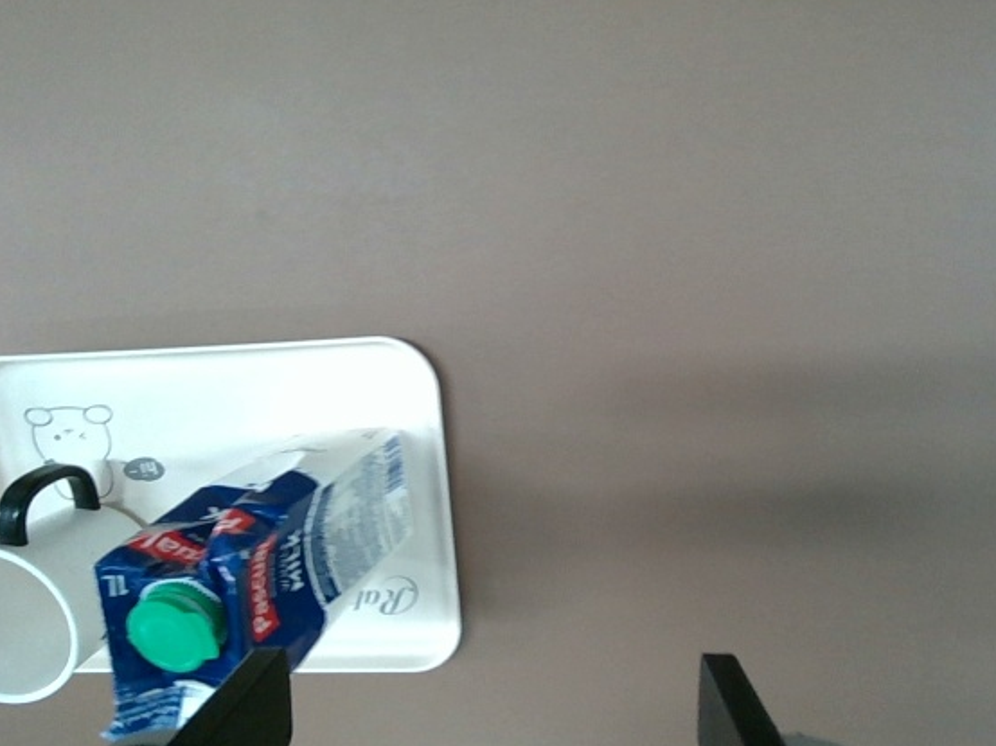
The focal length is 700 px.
**If only the right half of the picture were blacked out, would the cup be mostly blacked out too? Format: JSON**
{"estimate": "no"}

**Suppose the left side of the image were blacked out. Would the cup be hidden? Format: JSON**
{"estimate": "yes"}

